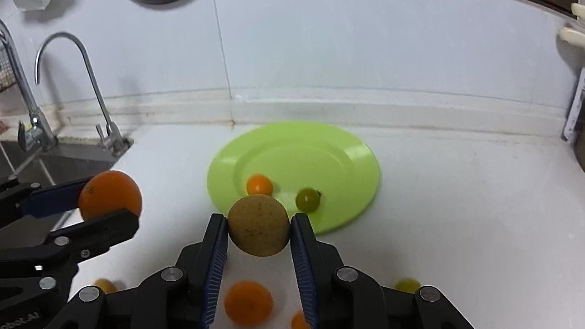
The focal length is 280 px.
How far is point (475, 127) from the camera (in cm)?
38.6
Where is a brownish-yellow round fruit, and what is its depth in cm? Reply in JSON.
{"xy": [257, 225], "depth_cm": 10.8}
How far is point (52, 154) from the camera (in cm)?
54.7
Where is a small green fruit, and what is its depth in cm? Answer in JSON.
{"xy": [308, 198], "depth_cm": 29.5}
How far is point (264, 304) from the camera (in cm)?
19.8
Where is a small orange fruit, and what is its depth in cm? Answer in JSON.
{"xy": [259, 184], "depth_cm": 31.8}
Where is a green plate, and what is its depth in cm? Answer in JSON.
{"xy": [327, 151], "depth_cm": 39.0}
